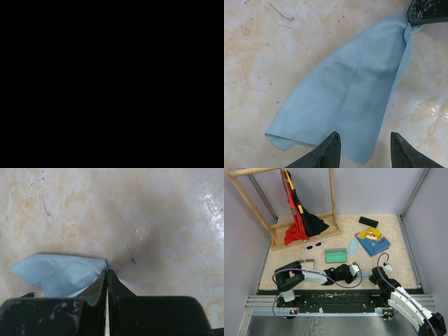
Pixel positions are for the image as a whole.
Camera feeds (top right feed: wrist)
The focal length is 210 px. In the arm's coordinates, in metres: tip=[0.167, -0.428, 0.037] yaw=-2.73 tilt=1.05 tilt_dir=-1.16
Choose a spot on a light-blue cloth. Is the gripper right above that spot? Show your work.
Light-blue cloth: pixel (346, 105)
Where the gripper would land: (365, 139)
Offset right in the picture ~ -0.016 m
Offset up in the picture ~ 0.028 m
Picture right, in the arm's axes = (cos(yaw), sin(yaw)) = (cos(-2.73), sin(-2.73)) = (-0.916, -0.400)
Picture up, in the arm's axes = (-sin(yaw), cos(yaw)) = (0.400, -0.916)
Move = offset right * picture right + offset up * picture up = -0.016 * (-0.916, -0.400) + 0.028 * (0.400, -0.916) = (0.026, -0.019) m
Target = tip + move = (0.167, -0.428) + (0.026, -0.019) = (0.193, -0.447) m
Length of the move = sqrt(0.026**2 + (-0.019)**2) = 0.032 m
Lined up (within 0.02 m)? 0.032 >= 0.02, so no
